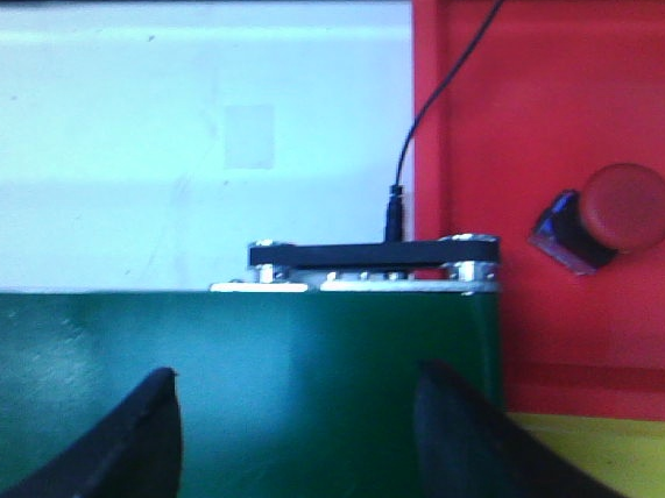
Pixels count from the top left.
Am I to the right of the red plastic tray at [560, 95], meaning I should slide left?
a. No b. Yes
a.
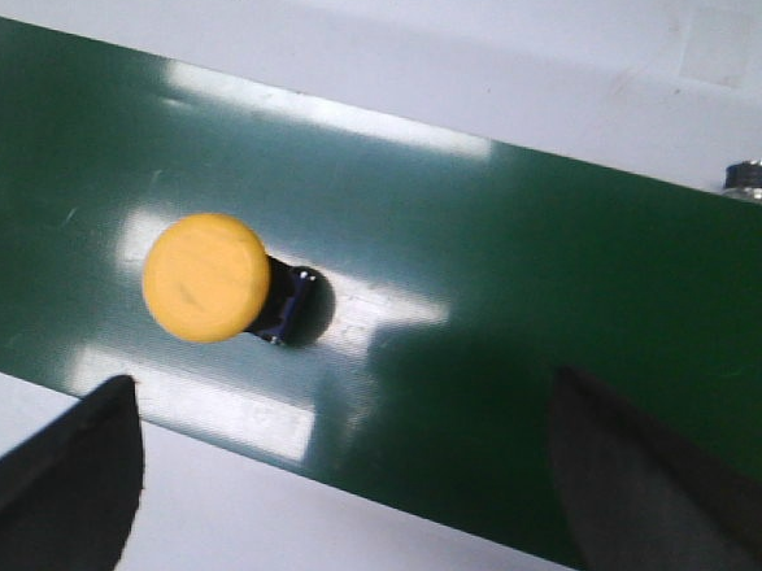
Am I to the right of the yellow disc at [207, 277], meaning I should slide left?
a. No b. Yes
b.
